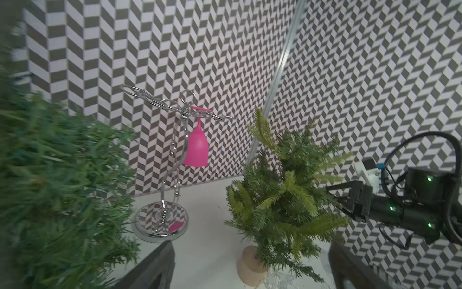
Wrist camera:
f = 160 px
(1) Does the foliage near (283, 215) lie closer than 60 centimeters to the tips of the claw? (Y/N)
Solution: Y
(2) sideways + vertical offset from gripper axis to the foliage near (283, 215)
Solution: right 9.0 centimeters, down 16.0 centimeters
